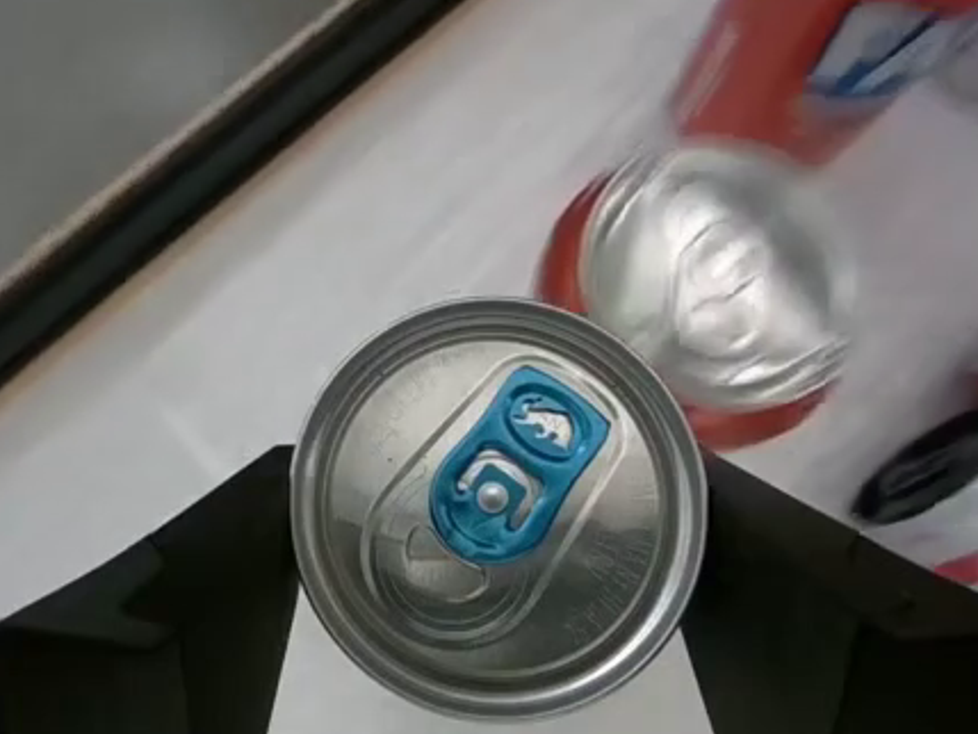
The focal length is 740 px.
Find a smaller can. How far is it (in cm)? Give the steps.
Position in the image: (694, 251)
Opposite edges: (607, 176), (833, 379)
Apparent size = sqrt((833 - 607)^2 + (379 - 176)^2) = 304 px
Physical size: about 5.8 cm
Distance from the camera = focal length * physical size / apparent size = 740 * 5.8 / 304 = 14.1 cm
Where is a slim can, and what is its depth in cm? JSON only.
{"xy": [851, 5], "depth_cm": 18.0}
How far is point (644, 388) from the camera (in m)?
0.092
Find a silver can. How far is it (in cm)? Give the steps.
Position in the image: (502, 479)
Opposite edges: (292, 508), (705, 508)
Apparent size = 705 - 292 = 413 px
Physical size: about 4.8 cm
Distance from the camera = focal length * physical size / apparent size = 740 * 4.8 / 413 = 8.6 cm
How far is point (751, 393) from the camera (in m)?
0.140
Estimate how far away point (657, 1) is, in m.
0.299
